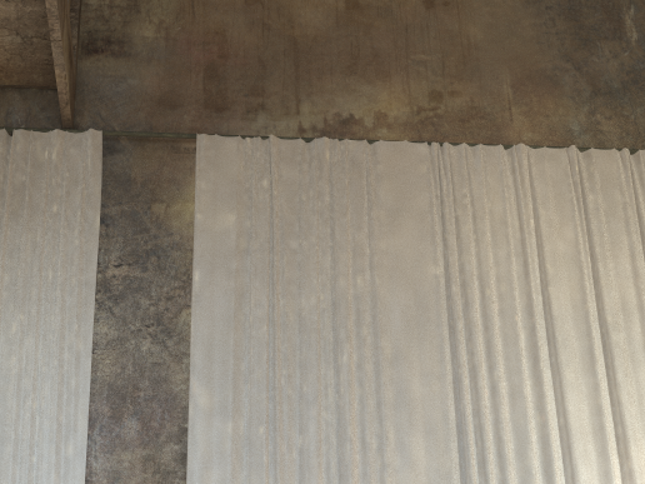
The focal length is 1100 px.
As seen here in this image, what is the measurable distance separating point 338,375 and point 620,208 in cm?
369

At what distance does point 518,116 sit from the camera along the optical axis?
1276cm

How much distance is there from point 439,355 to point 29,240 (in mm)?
4198

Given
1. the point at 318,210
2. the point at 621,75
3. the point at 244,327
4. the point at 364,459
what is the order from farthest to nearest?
the point at 621,75, the point at 318,210, the point at 244,327, the point at 364,459

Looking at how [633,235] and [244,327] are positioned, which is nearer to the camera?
[244,327]

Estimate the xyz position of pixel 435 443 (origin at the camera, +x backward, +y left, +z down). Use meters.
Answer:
(-10.22, -1.07, 1.87)

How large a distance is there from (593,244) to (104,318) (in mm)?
5060

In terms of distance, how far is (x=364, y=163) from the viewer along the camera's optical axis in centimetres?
1193

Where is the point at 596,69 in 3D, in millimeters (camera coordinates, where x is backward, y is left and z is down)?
(-13285, -3097, -1901)

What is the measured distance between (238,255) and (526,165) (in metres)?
3.31

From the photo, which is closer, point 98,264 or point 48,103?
point 98,264

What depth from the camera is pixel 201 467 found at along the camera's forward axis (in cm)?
980

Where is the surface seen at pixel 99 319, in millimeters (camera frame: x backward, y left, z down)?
(-10707, 2186, 745)

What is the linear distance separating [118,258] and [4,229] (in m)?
1.15

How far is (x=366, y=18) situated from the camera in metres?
13.3

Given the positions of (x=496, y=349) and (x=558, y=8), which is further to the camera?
(x=558, y=8)

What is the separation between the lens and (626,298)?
11408 millimetres

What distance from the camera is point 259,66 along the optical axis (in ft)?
41.7

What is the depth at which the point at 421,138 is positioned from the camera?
12430 millimetres

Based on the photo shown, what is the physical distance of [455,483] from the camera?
10.0 metres

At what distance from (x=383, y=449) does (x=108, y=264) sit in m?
3.35

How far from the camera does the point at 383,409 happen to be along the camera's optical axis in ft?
33.9

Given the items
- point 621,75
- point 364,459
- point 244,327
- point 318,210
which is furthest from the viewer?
point 621,75
